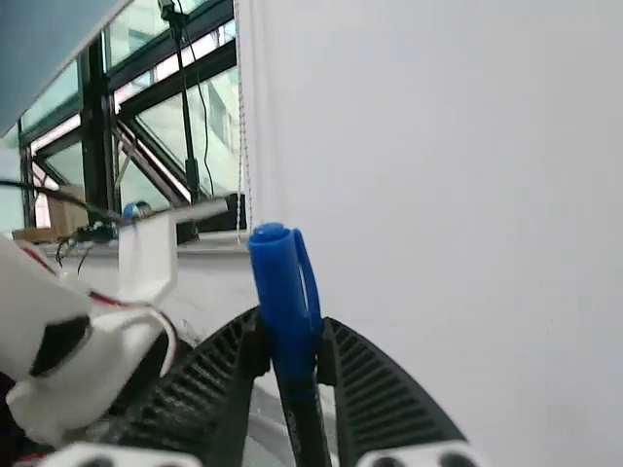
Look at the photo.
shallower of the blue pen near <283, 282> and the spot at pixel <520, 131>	the blue pen near <283, 282>
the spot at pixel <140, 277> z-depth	17.3 cm
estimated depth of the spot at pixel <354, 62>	57.7 cm
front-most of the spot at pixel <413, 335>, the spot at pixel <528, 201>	the spot at pixel <528, 201>
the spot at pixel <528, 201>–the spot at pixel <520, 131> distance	7.1 cm
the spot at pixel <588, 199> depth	39.5 cm
